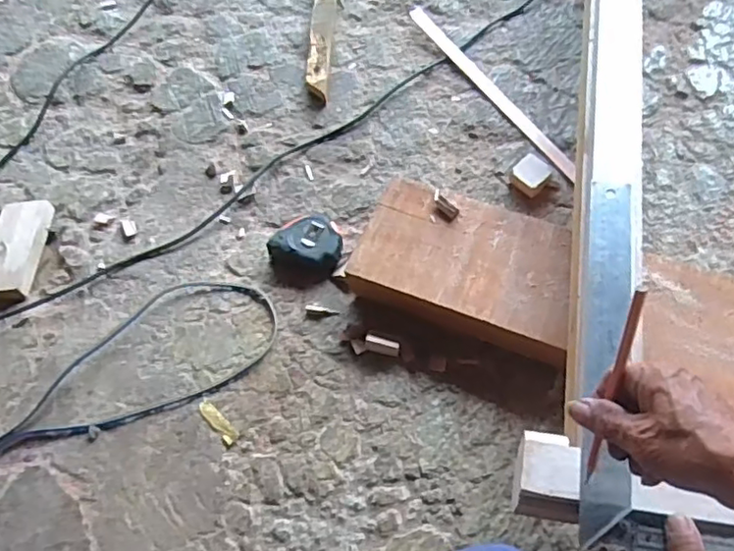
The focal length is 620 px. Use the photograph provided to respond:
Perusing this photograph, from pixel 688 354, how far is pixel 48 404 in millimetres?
723

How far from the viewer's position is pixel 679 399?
0.392 meters

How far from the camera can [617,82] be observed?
2.234 feet

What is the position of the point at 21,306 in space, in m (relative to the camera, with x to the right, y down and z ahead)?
(-0.439, 0.039, 0.830)

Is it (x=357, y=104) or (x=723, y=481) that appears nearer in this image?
(x=723, y=481)

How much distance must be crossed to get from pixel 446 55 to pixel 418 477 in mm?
621

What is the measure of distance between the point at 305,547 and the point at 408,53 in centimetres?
71.4

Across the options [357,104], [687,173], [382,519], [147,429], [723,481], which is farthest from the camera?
[357,104]

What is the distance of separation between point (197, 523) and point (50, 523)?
0.516ft

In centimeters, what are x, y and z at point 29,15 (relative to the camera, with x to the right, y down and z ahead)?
(-57.2, -44.4, 110.0)

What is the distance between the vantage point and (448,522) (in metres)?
0.650

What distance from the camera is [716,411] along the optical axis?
38.3cm

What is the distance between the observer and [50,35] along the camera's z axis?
1068 millimetres

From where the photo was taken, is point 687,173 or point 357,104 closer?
point 687,173

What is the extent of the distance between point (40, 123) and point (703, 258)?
0.967 meters

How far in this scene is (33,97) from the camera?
1.007 m

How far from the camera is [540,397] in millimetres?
706

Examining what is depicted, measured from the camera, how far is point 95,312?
0.815 metres

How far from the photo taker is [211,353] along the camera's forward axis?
76.8cm

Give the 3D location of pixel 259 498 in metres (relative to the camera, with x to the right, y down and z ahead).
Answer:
(-0.115, 0.240, 0.687)

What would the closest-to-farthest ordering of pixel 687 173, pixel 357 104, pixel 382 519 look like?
pixel 382 519
pixel 687 173
pixel 357 104

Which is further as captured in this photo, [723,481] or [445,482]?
[445,482]

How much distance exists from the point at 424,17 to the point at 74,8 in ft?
1.979
